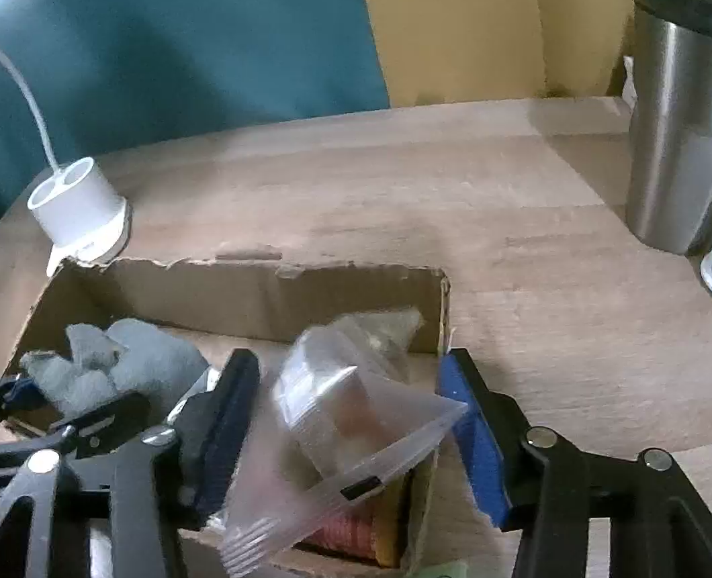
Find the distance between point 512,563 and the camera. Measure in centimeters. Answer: 14.7 centimeters
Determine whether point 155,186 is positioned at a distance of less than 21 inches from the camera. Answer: yes
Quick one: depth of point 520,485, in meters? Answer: 0.070 meters
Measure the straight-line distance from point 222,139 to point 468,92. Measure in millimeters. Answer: 285 millimeters
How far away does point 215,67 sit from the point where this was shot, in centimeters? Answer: 38.3 centimeters
